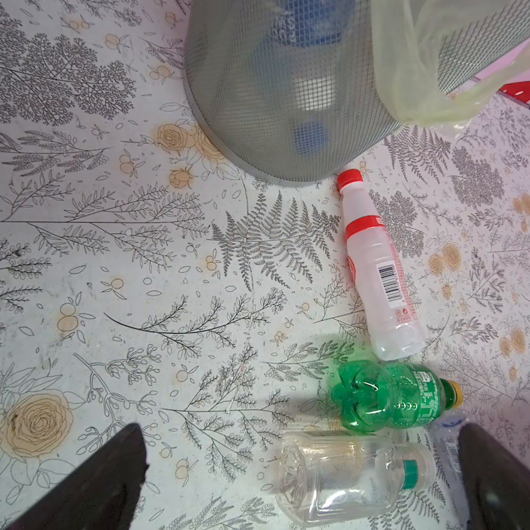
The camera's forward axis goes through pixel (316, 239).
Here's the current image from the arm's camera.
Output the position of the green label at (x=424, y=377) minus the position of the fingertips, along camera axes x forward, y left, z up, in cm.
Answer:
(24.3, -12.6, -6.7)
